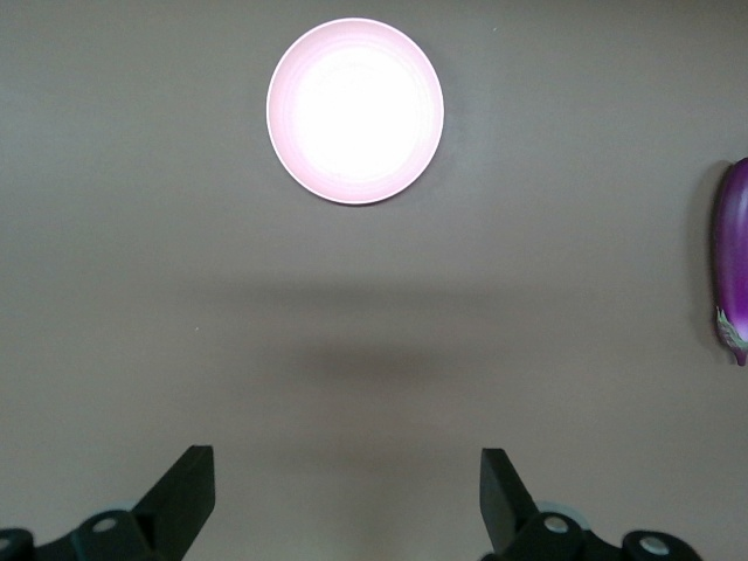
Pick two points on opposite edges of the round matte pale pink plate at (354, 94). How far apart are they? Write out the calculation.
Real span ≈ 19.6 cm
Edge pixels: (267, 111), (443, 111)
Span in pixels = 443 - 267 = 176 px
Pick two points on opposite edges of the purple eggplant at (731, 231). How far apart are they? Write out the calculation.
Real span ≈ 21.6 cm
Edge pixels: (731, 168), (731, 348)
Span in pixels = 348 - 168 = 180 px
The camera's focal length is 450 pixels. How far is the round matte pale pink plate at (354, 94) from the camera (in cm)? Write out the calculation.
Distance from the camera = focal length · real span / span in pixels = 450 · 19.6 / 176 = 50.1 cm
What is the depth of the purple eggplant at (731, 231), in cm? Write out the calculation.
Distance from the camera = focal length · real span / span in pixels = 450 · 21.6 / 180 = 54.0 cm
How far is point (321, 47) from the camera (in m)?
0.497
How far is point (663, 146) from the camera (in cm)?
52.4
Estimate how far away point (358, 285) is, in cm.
55.4
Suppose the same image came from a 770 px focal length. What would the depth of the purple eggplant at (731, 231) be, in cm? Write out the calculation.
Distance from the camera = focal length · real span / span in pixels = 770 · 21.6 / 180 = 92.4 cm
